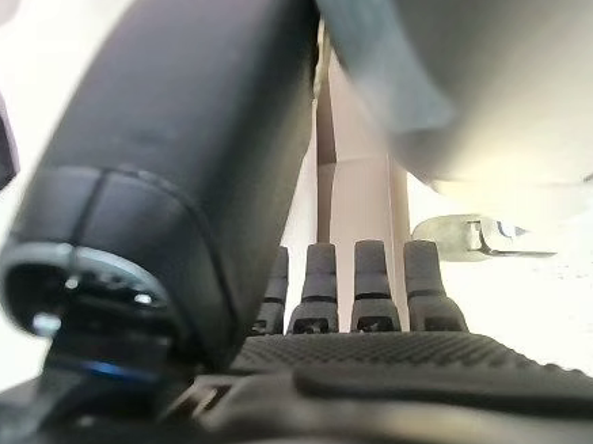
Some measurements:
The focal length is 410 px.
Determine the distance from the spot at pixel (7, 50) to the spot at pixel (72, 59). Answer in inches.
Roughly 3 inches in a straight line.

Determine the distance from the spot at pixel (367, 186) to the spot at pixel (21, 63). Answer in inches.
Roughly 15 inches in a straight line.

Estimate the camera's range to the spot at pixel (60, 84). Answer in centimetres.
The spot at pixel (60, 84) sits about 37 centimetres away.

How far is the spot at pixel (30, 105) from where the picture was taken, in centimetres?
Estimated at 37 centimetres.

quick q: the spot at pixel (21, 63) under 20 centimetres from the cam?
No.

